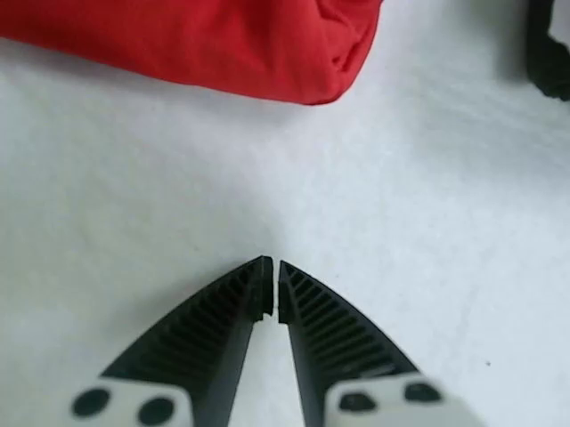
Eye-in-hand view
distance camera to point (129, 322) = 12.3 cm
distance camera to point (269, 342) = 12.9 cm
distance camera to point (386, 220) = 13.2 cm
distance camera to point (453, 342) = 13.7 cm
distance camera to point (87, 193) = 11.9 cm
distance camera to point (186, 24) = 10.4 cm
